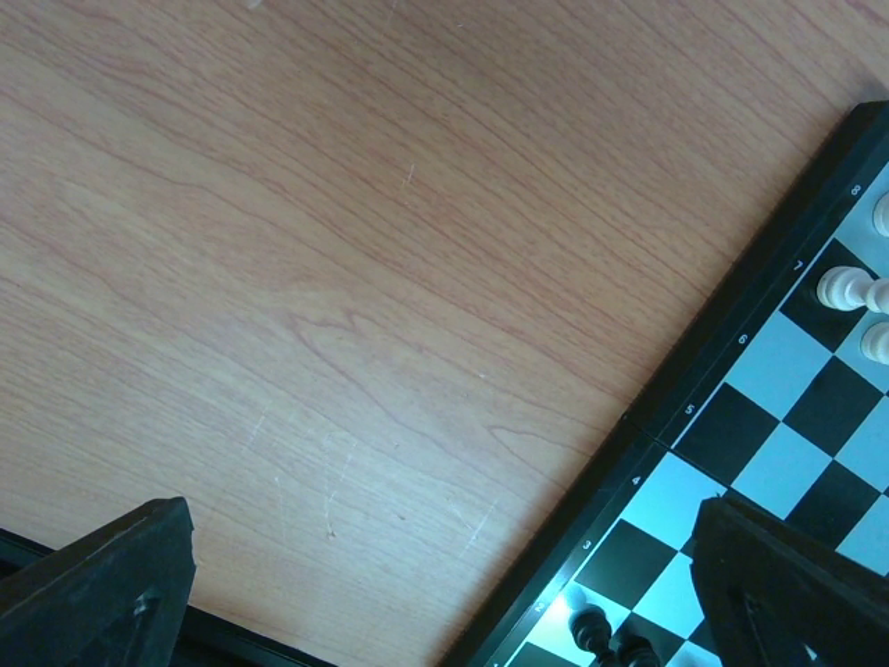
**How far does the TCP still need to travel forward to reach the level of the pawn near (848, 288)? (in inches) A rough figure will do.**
About 4in along the axis.

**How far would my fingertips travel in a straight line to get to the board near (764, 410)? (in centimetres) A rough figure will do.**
About 16cm from the board near (764, 410).

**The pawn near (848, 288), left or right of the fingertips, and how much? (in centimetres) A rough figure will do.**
I'd say 14cm right.

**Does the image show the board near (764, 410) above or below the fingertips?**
The board near (764, 410) appears above the fingertips in the image.

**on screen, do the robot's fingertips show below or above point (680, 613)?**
In the picture, the robot's fingertips are above point (680, 613).

